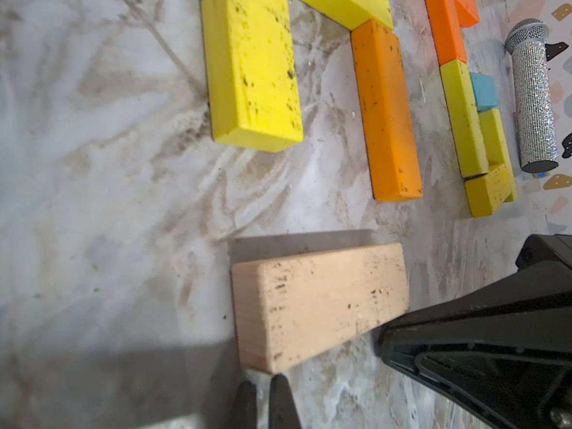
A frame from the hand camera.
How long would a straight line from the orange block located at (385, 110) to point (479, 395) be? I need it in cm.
12.6 centimeters.
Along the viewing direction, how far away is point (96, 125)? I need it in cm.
7.6 centimeters.
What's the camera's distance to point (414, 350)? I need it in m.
0.148 meters.
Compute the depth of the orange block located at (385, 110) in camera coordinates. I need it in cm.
17.0 centimeters.
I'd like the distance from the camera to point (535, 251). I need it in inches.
6.9 inches.
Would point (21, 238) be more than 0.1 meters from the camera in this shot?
No.
